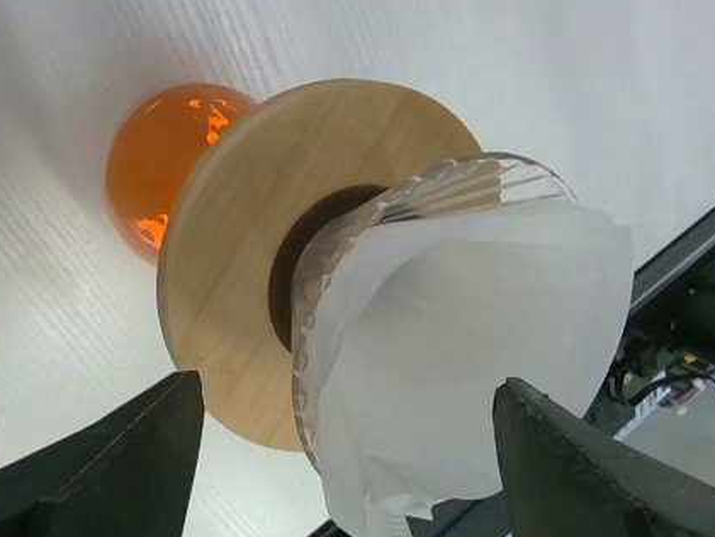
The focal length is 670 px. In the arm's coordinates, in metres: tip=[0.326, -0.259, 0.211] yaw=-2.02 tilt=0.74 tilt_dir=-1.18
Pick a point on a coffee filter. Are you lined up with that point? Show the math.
Coffee filter: at (467, 342)
Going straight down, the gripper lands at: (251, 325)
Error right in the picture ≈ 0.044 m
Error up in the picture ≈ 0.000 m
Picture right, in the arm's axes = (cos(yaw), sin(yaw)) = (cos(-2.02), sin(-2.02)) = (-0.434, -0.901)
Picture up, in the arm's axes = (-sin(yaw), cos(yaw)) = (0.901, -0.434)
Move = error right × picture right + error up × picture up = 0.044 × (-0.434, -0.901) + 0.000 × (0.901, -0.434) = (-0.019, -0.040) m
New position = tip + move = (0.326, -0.259) + (-0.019, -0.040) = (0.307, -0.299) m
Length of the move = √((-0.019)² + (-0.040)²) = 0.044 m
Lined up (within 0.02 m)? 0.044 ≥ 0.02, so no
